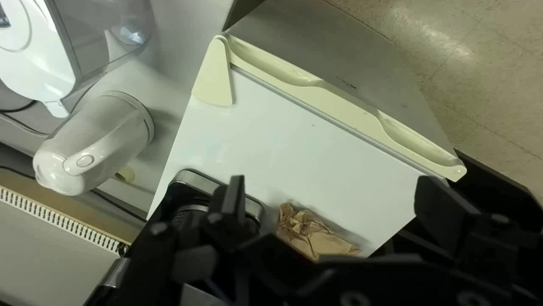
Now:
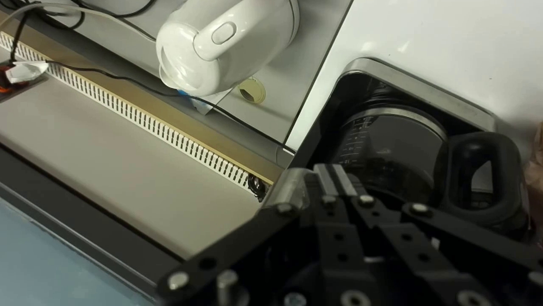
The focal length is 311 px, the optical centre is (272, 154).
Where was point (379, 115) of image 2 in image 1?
[191, 210]
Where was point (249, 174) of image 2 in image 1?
[120, 242]
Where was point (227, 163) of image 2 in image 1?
[100, 235]
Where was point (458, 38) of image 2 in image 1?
[234, 163]
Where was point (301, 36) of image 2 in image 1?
[157, 139]
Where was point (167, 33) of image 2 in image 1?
[42, 156]
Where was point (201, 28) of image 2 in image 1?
[69, 155]
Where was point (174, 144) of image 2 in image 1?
[49, 221]
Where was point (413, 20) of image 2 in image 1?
[209, 152]
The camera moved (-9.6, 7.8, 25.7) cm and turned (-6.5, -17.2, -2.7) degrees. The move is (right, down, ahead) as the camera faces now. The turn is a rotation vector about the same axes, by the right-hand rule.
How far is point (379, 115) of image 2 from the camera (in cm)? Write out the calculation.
Same point in image 1: (191, 210)
Lens distortion: small
Without the rotation = (191, 210) rotated by (6.5, 17.2, 2.7) degrees = (285, 171)
Disparity in x = 285 − 379 = -94 px
Pixels from centre = 285 − 272 = 13 px
Depth = (focal length × move right − pixels from centre × move ahead) ÷ disparity = (311 × (-9.6) − 13 × 25.7) ÷ (-94) = (-2985.6 − 334.1) ÷ (-94) = -3319.7 ÷ (-94) = 35.3 cm
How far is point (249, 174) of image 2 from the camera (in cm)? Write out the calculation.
Same point in image 1: (120, 242)
Lens distortion: small
Without the rotation = (120, 242) rotated by (6.5, 17.2, 2.7) degrees = (223, 194)
Disparity in x = 223 − 249 = -26 px
Pixels from centre = 223 − 272 = -49 px
Depth = (focal length × move right − pixels from centre × move ahead) ÷ disparity = (311 × (-9.6) − (-49) × 25.7) ÷ (-26) = (-2985.6 − (-1259.3)) ÷ (-26) = -1726.3 ÷ (-26) = 66.4 cm
